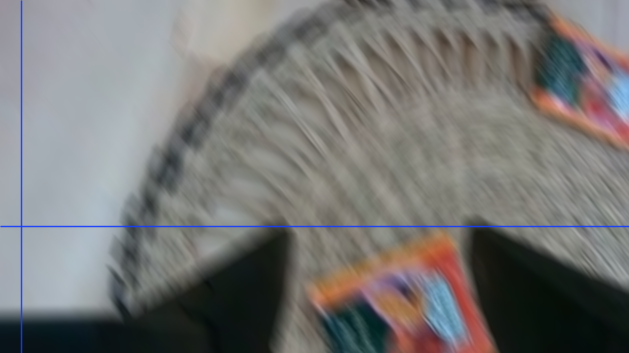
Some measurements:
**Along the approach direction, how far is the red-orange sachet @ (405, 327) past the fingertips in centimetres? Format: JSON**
{"answer_cm": 5.0}

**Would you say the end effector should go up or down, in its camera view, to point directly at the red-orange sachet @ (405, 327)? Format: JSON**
{"answer": "down"}

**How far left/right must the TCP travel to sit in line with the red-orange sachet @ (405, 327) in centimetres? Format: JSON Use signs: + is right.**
{"right_cm": 1.7}

